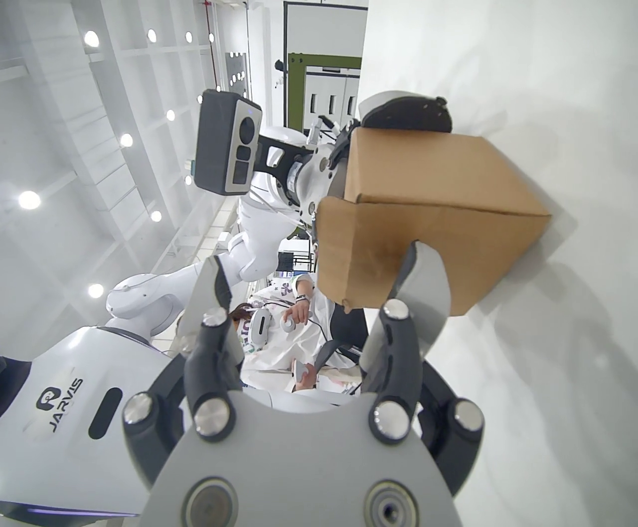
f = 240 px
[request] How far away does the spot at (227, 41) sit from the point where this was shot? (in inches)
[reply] 222.1 in
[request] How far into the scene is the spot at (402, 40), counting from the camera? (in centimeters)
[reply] 25.8 cm
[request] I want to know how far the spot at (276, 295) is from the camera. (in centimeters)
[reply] 108.9 cm
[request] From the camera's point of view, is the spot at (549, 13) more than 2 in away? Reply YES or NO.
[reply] YES
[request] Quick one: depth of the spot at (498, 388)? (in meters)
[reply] 0.127 m
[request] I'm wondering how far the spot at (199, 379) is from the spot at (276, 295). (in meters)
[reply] 1.048 m
